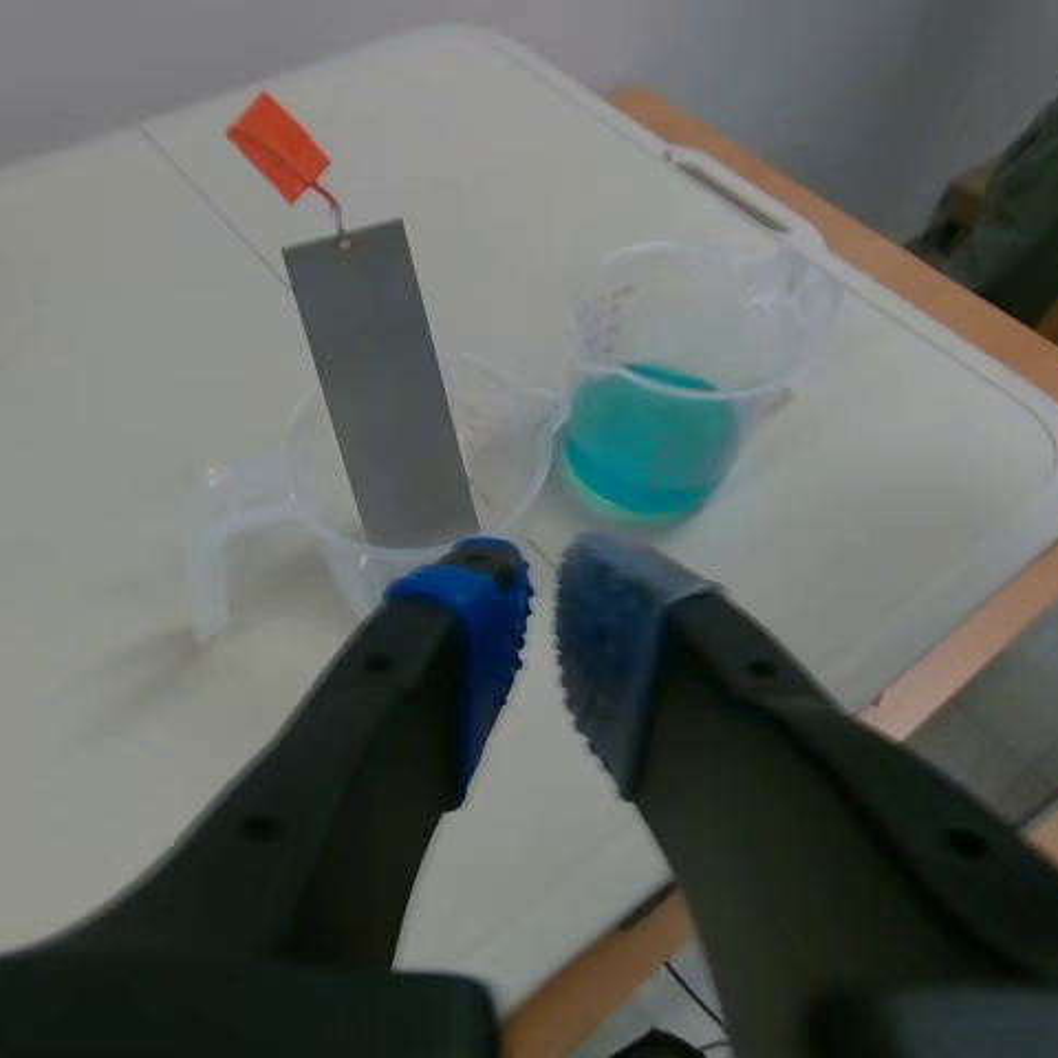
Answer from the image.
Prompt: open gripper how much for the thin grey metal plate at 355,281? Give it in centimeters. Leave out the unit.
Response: 4.4

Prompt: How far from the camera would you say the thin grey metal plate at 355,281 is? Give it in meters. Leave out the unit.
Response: 0.308

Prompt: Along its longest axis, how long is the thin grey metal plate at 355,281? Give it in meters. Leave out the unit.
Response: 0.118

